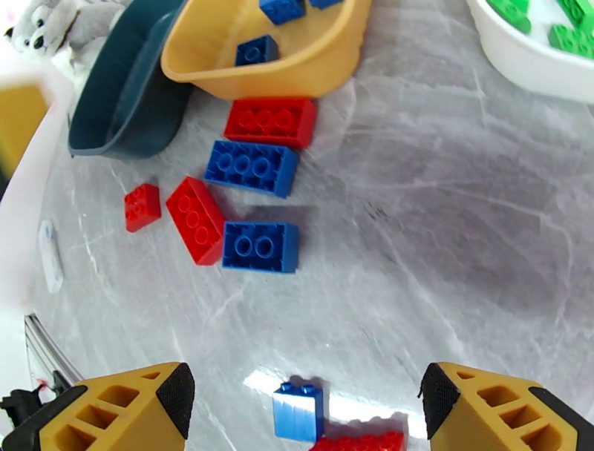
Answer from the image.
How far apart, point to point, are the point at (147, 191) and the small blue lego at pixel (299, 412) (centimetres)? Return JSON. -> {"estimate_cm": 22}
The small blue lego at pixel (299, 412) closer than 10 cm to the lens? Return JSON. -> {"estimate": false}
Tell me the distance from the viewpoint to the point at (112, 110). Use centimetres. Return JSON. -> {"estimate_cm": 32}
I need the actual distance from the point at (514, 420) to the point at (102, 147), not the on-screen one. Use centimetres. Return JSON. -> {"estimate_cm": 31}
